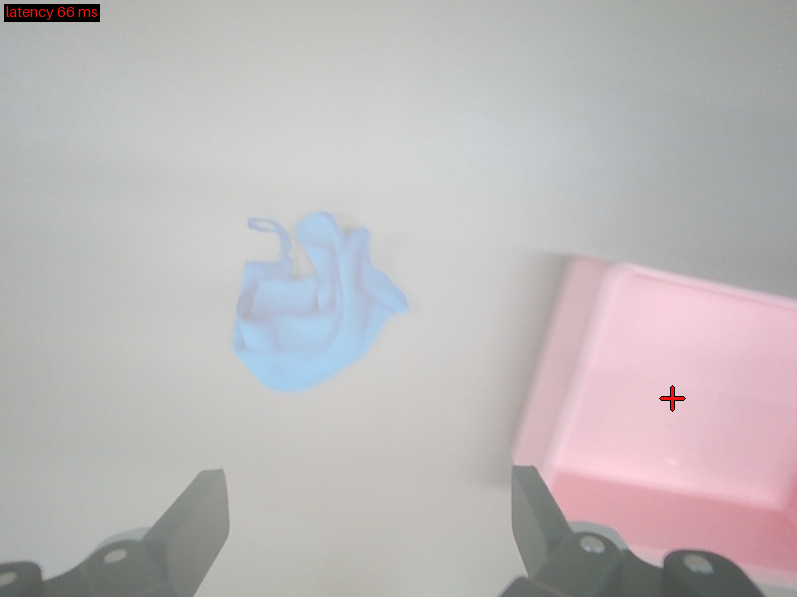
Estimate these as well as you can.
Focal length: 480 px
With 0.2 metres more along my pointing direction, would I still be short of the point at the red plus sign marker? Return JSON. {"value": true}
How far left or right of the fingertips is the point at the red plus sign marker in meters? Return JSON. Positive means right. {"right_m": 0.277}
